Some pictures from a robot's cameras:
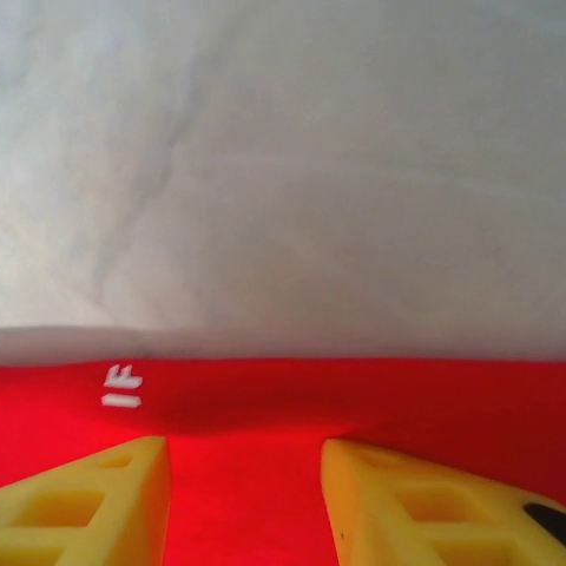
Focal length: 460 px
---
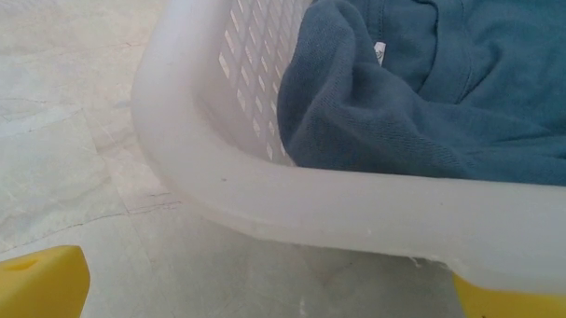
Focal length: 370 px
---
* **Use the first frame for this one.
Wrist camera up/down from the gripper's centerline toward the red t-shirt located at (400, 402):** up
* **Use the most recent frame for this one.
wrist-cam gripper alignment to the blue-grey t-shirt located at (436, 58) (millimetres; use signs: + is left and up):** -85, 21
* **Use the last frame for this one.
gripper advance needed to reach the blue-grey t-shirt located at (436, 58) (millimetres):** 112
